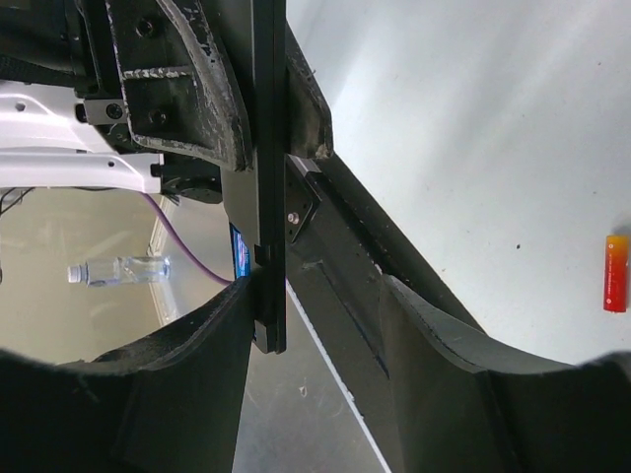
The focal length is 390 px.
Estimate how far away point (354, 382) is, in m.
0.379
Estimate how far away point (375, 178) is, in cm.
36.3
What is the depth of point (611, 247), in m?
0.212
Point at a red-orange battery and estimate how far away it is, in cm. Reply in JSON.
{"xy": [616, 250], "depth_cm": 21.0}
